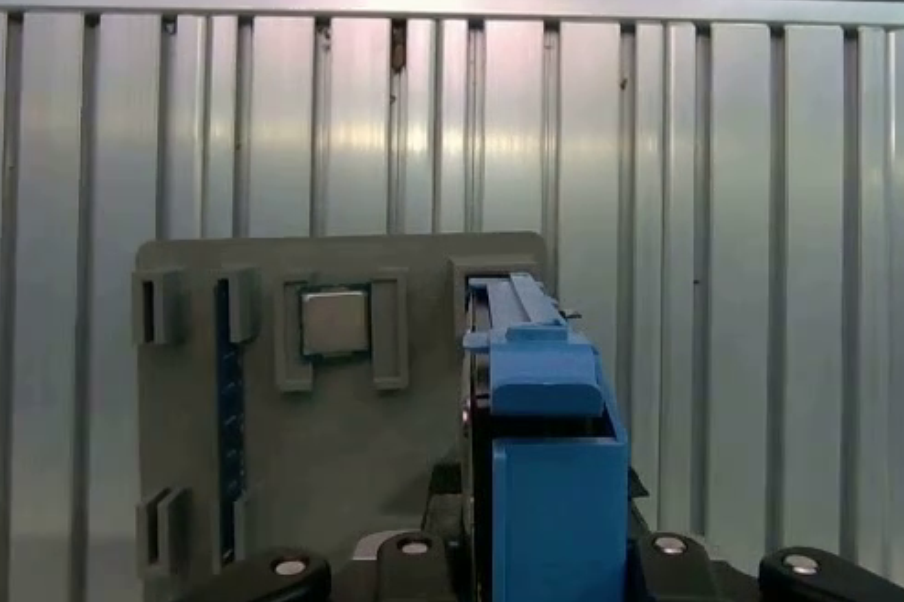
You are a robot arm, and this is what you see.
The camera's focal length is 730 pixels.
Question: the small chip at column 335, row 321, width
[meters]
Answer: Approximately 0.033 m.

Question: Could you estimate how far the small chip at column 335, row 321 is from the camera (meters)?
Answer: It's roughly 0.356 m from the lens.

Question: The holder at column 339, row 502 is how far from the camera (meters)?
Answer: 0.364 m, roughly.

